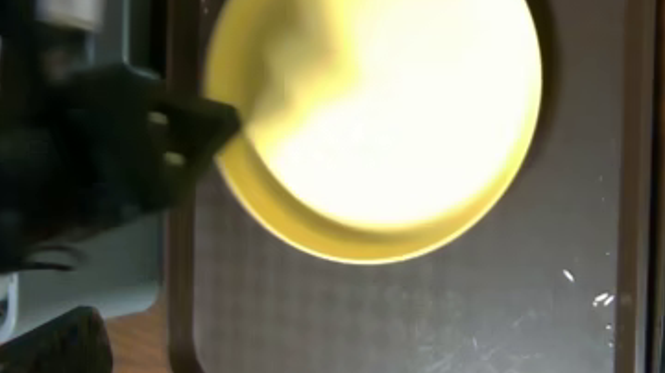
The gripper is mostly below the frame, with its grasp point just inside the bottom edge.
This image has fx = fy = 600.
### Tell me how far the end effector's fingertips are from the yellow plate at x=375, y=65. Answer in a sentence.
From the end effector fingertips to the yellow plate it is 10.1in.

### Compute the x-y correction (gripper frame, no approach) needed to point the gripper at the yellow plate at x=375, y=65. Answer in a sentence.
Aligning the claw with the yellow plate at x=375, y=65 in the end effector's frame takes 0.5in left and 1.2in down.

